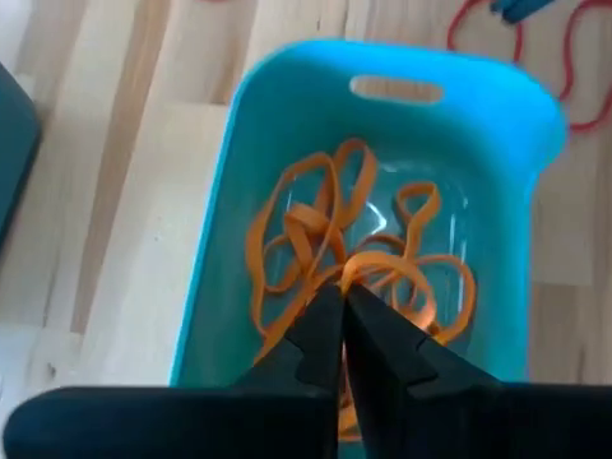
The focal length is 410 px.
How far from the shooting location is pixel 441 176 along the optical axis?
0.176 m

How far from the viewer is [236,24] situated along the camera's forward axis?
0.206 m

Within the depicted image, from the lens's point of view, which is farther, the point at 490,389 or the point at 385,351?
the point at 385,351

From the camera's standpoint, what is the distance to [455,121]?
154mm

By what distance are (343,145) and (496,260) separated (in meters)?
0.075

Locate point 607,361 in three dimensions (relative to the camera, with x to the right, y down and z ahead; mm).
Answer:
(121, 53, 163)

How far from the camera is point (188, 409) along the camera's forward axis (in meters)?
0.035

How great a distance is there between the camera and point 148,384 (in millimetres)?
167

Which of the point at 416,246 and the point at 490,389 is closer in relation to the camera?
the point at 490,389

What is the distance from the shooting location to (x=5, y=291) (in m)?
0.177

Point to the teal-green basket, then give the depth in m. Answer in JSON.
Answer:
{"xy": [509, 230], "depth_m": 0.147}

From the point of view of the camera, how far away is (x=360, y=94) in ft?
0.503

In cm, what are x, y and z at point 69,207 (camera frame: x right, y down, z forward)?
(-10.6, -1.0, 18.5)

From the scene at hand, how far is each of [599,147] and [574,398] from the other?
0.634 feet

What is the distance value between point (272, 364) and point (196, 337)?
6.1cm

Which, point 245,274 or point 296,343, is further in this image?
point 245,274

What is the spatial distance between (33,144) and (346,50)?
15.4 cm

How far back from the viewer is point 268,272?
0.161 metres

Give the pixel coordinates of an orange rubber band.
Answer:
(388, 270)
